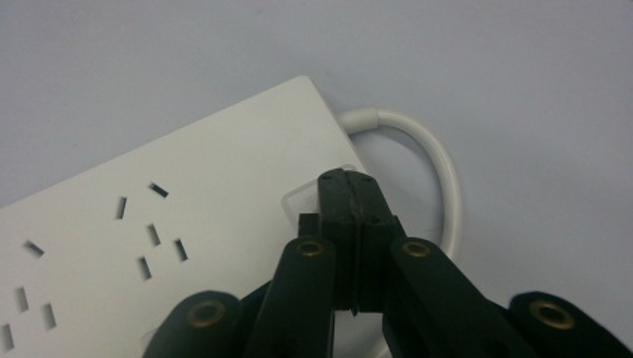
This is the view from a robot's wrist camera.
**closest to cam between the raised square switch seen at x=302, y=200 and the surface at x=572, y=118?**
raised square switch seen at x=302, y=200

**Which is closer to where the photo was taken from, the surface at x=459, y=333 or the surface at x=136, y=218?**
surface at x=459, y=333

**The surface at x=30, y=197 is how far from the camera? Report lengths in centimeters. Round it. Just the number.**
11

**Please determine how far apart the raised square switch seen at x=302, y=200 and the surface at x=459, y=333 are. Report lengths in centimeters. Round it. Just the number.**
7

